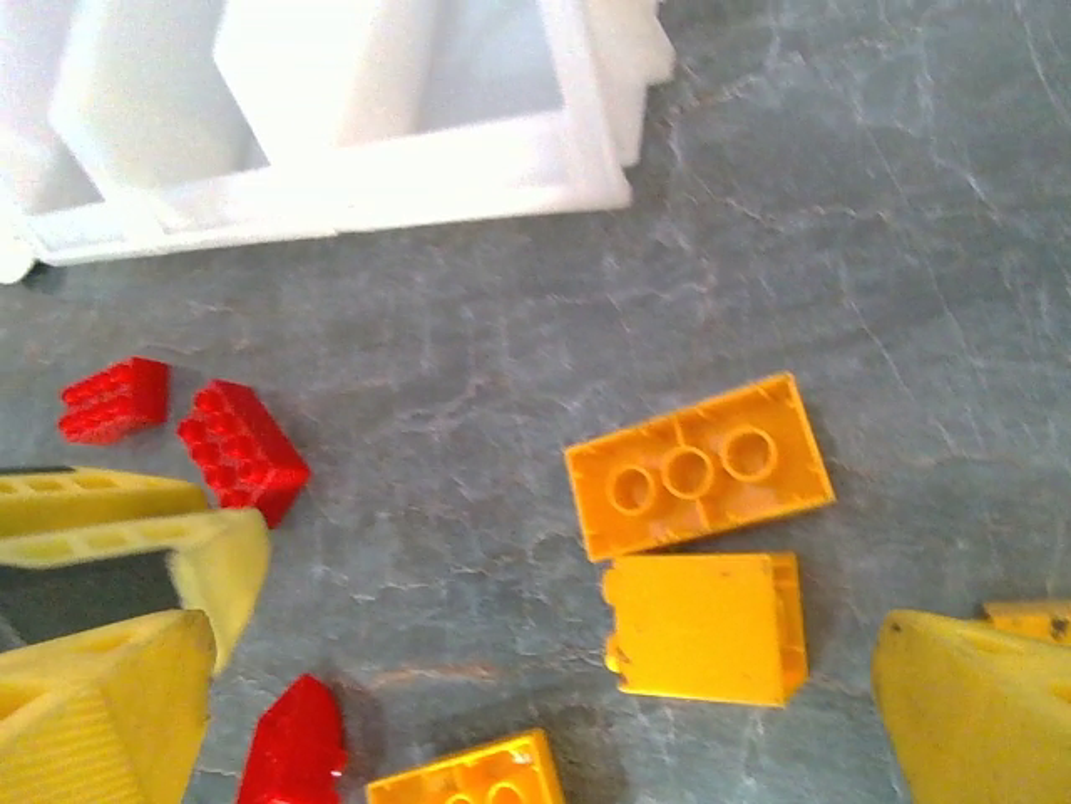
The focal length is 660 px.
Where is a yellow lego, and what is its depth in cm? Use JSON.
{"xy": [720, 464], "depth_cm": 16.7}
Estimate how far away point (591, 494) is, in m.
0.179
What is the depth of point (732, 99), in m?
0.203
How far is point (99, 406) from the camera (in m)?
0.328
